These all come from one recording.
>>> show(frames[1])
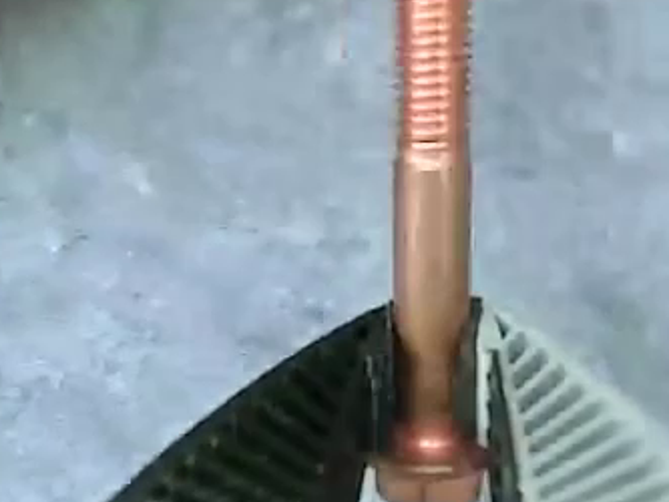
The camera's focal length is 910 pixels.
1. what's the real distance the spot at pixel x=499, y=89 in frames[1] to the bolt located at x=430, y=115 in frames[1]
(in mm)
Straight line: 17 mm.
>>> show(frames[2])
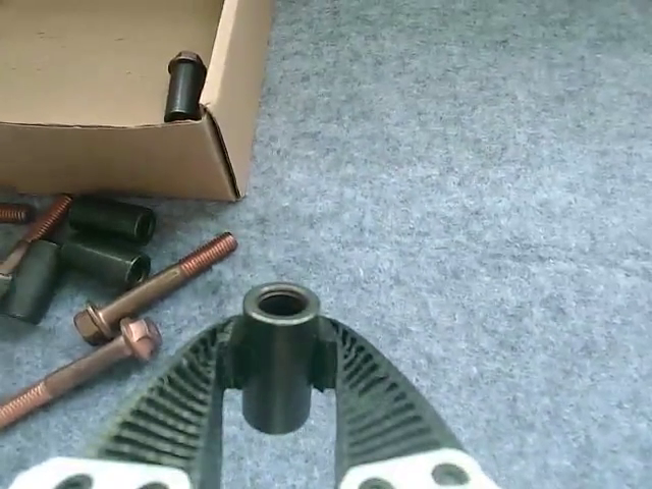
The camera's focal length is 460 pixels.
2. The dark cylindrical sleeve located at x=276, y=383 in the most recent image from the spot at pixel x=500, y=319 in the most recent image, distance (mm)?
They're about 123 mm apart.
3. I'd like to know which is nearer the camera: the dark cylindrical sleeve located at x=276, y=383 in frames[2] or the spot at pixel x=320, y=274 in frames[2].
The dark cylindrical sleeve located at x=276, y=383 in frames[2].
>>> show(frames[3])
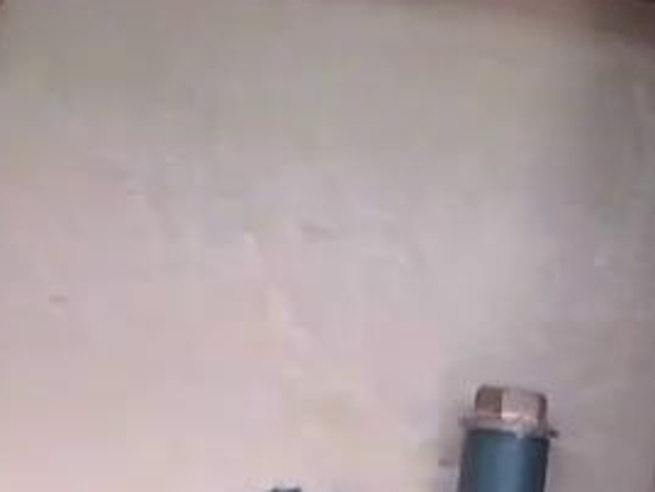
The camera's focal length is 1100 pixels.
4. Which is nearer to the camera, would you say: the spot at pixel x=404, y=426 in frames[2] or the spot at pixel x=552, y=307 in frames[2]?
Pretty sure it's the spot at pixel x=404, y=426 in frames[2].
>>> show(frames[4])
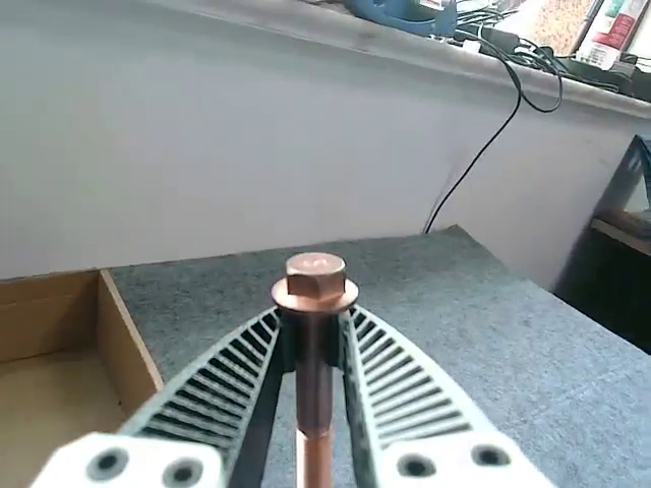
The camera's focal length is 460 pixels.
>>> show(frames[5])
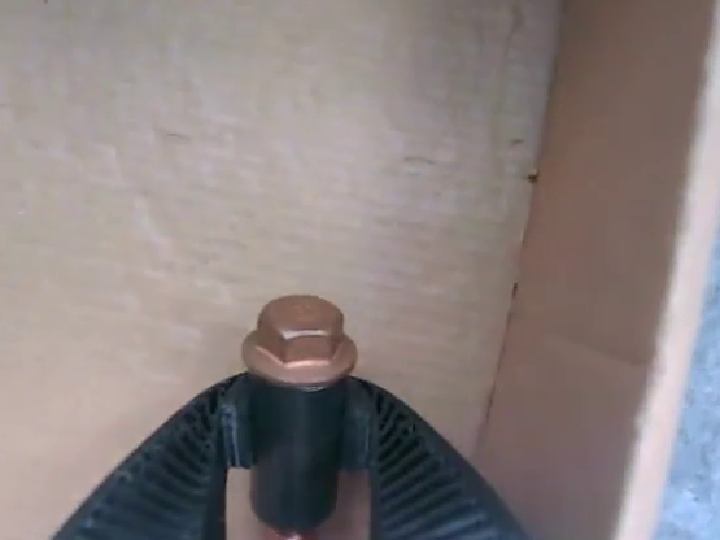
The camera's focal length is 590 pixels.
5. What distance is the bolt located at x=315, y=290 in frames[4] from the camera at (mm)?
Looks like 103 mm.
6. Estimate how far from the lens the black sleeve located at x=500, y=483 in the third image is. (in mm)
Around 218 mm.
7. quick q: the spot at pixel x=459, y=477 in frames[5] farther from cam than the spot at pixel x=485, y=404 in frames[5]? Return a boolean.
False
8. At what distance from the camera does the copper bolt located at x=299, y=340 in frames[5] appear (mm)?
106 mm.
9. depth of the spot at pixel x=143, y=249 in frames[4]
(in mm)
Depth: 459 mm.
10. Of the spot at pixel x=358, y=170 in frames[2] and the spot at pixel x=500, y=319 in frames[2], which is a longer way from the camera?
I think the spot at pixel x=358, y=170 in frames[2].
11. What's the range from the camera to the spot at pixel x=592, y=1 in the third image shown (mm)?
Estimated at 259 mm.
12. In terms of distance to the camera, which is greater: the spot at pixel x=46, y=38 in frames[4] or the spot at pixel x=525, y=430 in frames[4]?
The spot at pixel x=525, y=430 in frames[4] is further.
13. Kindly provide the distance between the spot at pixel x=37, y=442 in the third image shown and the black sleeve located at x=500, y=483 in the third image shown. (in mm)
approx 107 mm
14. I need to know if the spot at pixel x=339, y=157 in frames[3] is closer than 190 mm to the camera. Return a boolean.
False
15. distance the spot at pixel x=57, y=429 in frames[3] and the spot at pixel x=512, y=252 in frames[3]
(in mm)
About 111 mm apart.
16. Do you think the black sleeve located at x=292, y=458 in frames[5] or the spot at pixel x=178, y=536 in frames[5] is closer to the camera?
I'd say the spot at pixel x=178, y=536 in frames[5].
